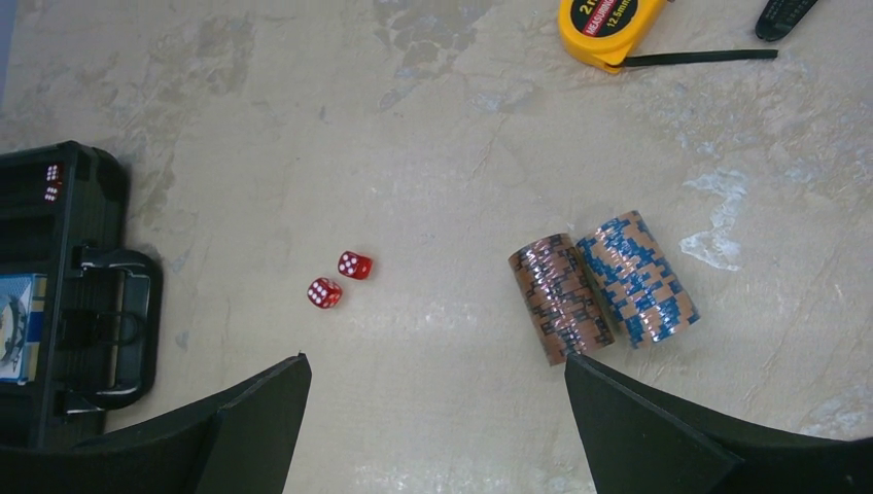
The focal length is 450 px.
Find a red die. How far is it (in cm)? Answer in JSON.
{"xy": [355, 265], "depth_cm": 32.0}
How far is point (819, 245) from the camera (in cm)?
23.9
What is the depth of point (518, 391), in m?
0.286
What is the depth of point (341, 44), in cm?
37.1
